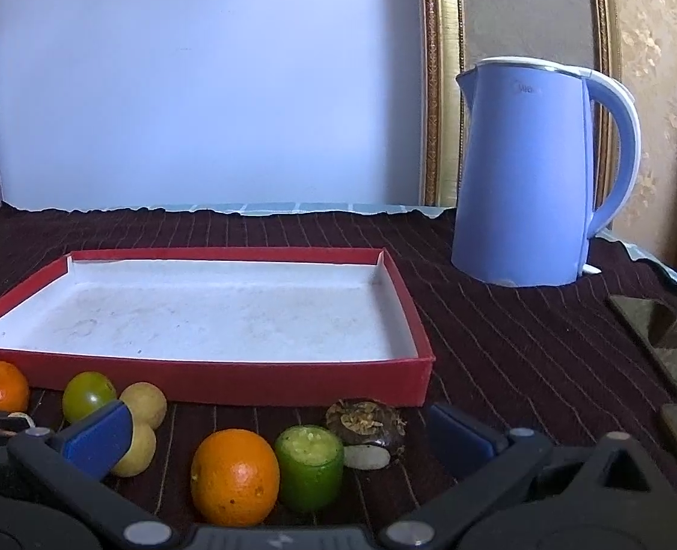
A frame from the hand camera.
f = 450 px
(1) Depth reading at the spot at pixel (293,155), in cm?
Solution: 96.2 cm
(2) How much is the distance from the spot at pixel (416,427) to the spot at pixel (439,426), in cm?
Solution: 12.6 cm
(3) From where the camera stands, is the spot at pixel (554,261) or the spot at pixel (416,427) closer?
Solution: the spot at pixel (416,427)
(4) What's the range from the camera to the spot at pixel (439,426), in cm?
Solution: 11.3 cm
(5) What is the depth value of the spot at pixel (507,78), in cm?
Solution: 38.1 cm
(6) Checking: how far is the spot at pixel (134,256) from my camera right now, in cm?
Solution: 39.7 cm
(7) Quick check: how far is the spot at pixel (507,78) from the spot at pixel (554,261), in cm?
Solution: 18.3 cm
